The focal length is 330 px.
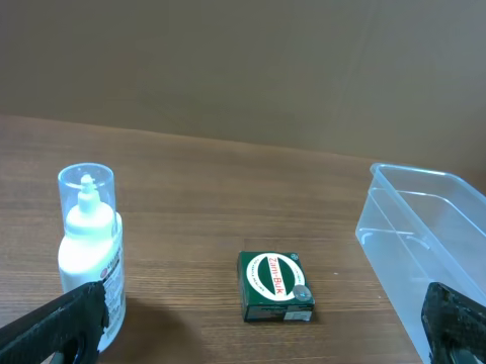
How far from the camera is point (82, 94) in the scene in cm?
56.4

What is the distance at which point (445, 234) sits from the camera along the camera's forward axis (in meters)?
0.412

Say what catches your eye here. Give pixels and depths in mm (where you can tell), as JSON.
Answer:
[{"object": "clear bottle", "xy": [89, 252]}, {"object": "dark green box", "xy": [276, 288], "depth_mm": 293}]

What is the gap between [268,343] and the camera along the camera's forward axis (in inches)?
10.70

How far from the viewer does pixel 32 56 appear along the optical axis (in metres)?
0.529

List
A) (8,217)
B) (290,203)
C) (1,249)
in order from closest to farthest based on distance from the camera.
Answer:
1. (1,249)
2. (8,217)
3. (290,203)

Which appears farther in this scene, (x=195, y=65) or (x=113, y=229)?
(x=195, y=65)

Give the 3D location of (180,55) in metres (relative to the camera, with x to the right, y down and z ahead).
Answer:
(-0.100, -0.207, 0.544)

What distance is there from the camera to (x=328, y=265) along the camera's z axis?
0.366m

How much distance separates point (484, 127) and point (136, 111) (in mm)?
702

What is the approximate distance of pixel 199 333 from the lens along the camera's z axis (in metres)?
0.271

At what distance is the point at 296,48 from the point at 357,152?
248 millimetres

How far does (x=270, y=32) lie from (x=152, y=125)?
260 millimetres

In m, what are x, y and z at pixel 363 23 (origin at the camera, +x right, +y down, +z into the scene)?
(0.201, -0.266, 0.535)

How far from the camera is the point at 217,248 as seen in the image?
14.37 inches

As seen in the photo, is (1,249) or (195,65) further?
(195,65)

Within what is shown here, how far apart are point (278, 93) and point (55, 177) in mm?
373

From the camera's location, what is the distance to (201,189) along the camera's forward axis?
1.522 ft
